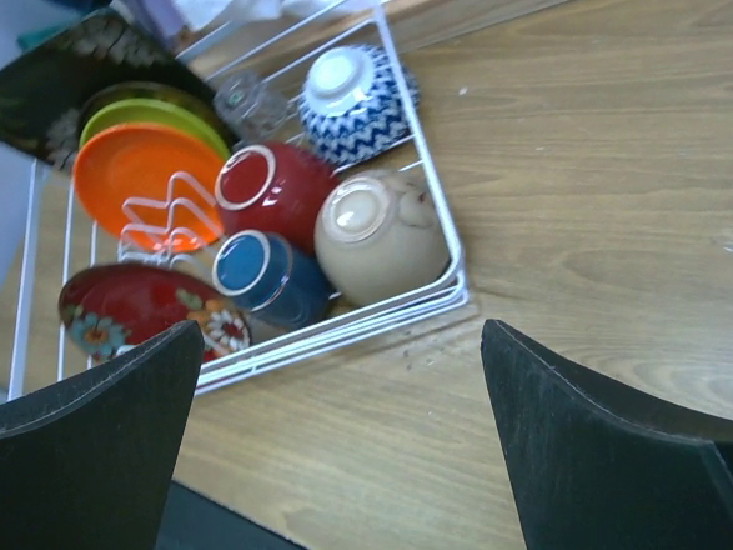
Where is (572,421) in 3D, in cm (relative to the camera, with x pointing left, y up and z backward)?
(-3.6, -2.6, -8.6)

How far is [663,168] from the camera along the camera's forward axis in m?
0.350

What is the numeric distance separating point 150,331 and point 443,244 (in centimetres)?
25.9

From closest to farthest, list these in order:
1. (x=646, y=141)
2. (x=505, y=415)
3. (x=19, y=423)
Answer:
(x=19, y=423) → (x=505, y=415) → (x=646, y=141)

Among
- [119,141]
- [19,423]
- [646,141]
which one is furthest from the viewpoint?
[119,141]

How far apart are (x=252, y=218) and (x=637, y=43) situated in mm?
338

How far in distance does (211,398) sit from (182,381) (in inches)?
14.00

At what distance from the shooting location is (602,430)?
0.247 ft

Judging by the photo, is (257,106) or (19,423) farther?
(257,106)

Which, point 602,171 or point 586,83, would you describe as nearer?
point 602,171

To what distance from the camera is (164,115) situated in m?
0.437

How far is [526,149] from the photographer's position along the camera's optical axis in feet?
1.312

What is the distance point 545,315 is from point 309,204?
205 mm

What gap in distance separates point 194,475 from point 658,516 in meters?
0.459

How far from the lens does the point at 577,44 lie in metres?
0.407

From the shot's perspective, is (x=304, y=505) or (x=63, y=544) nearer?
(x=63, y=544)

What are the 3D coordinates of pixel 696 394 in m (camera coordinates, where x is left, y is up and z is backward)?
(-0.204, -0.074, -0.304)

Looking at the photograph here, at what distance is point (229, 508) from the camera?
423mm

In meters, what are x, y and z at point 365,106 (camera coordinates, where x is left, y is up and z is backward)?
(0.001, 0.141, -0.409)

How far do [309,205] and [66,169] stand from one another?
284 mm

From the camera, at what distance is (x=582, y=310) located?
346 mm

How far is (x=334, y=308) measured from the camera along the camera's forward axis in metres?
0.430

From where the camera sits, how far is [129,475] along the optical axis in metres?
0.103
